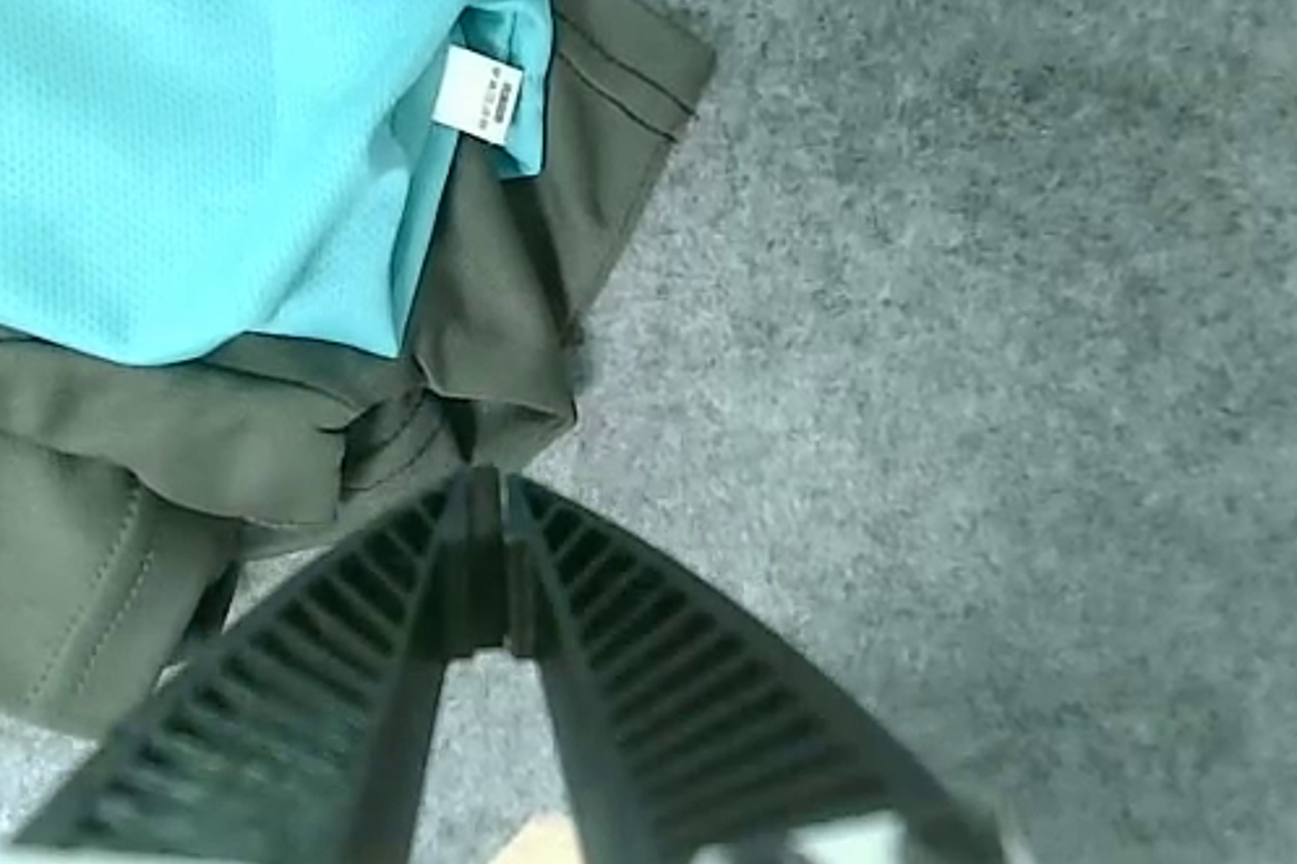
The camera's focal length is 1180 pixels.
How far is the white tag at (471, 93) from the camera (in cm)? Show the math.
Real span ≈ 1.3 cm
Opposite edges: (442, 83), (515, 110)
Apparent span = √((515 − 442)² + (110 − 83)²) = 78 px
Distance from the camera = focal length × real span / apparent span = 1180 × 1.3 / 78 = 19.7 cm
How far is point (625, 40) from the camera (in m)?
0.208
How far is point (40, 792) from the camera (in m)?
0.247
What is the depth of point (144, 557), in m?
0.197
